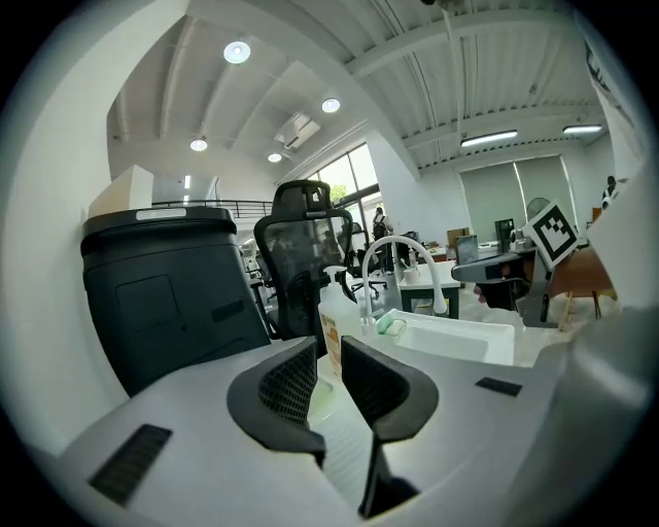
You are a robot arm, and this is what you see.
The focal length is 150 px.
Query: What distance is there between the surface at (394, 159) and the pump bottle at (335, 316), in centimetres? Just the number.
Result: 558.0
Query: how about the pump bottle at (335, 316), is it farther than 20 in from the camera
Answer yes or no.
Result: no
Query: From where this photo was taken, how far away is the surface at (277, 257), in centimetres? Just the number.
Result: 67.4
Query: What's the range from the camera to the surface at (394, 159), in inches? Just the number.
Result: 166.3
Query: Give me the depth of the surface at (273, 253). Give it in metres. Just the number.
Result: 0.660
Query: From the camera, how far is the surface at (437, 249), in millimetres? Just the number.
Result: 2409
